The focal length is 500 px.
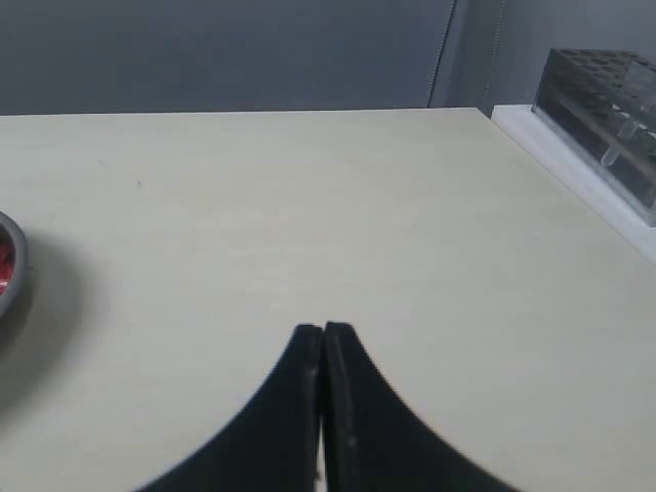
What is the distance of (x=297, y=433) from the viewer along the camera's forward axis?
0.072m

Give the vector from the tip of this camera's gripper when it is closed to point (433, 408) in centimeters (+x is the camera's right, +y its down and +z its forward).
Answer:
(6.6, 8.0, 18.9)

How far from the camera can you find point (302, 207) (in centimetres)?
48.2

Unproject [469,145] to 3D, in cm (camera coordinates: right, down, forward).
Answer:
(17.5, -9.7, 61.5)

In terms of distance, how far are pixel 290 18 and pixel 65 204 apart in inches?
21.87

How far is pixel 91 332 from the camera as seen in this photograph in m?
0.343

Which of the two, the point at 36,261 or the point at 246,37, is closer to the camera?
the point at 36,261

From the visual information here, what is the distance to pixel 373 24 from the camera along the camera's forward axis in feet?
3.004

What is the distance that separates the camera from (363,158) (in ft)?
1.877

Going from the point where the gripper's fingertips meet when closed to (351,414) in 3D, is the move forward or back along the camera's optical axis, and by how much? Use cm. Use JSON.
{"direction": "back", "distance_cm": 4.2}

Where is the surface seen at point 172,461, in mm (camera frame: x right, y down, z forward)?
(-82, 128, 274)

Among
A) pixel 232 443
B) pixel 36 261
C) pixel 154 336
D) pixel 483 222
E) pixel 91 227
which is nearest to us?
pixel 232 443

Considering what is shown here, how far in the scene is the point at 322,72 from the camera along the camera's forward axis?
3.091ft

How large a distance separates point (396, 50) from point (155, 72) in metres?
0.438

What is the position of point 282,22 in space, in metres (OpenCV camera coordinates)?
(-0.075, -0.347, 0.870)

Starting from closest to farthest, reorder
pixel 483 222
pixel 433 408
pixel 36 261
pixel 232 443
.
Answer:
1. pixel 232 443
2. pixel 433 408
3. pixel 36 261
4. pixel 483 222

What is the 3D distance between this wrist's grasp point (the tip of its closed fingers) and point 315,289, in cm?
27.1

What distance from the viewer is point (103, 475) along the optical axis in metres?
0.266

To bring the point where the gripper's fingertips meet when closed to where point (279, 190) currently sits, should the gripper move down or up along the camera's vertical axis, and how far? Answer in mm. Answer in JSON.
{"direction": "up", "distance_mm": 67}

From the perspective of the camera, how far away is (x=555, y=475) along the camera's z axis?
0.917 feet

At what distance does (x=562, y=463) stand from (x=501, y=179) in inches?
12.80

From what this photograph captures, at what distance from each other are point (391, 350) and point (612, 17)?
0.660 meters

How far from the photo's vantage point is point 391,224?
0.467 metres

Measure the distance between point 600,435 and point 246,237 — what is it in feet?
0.959

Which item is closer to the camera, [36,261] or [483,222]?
[36,261]

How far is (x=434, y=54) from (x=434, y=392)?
810 mm

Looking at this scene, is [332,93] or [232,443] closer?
[232,443]
